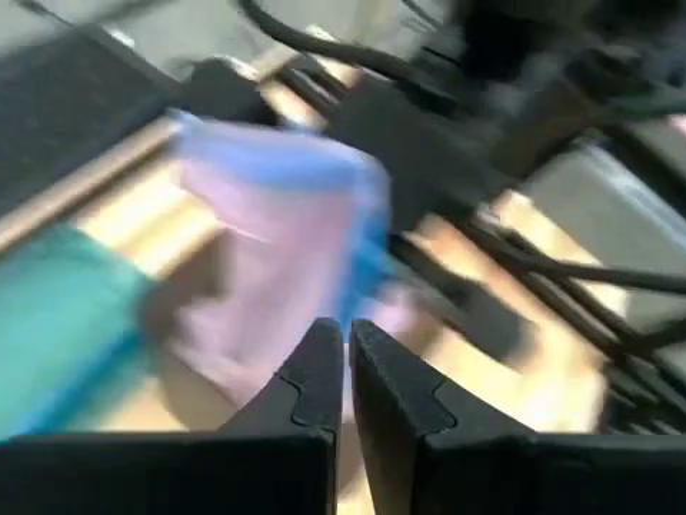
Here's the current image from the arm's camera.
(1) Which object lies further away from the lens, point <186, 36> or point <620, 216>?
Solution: point <620, 216>
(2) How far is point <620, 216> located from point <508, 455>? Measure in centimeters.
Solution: 270.2 cm
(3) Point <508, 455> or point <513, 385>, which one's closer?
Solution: point <508, 455>
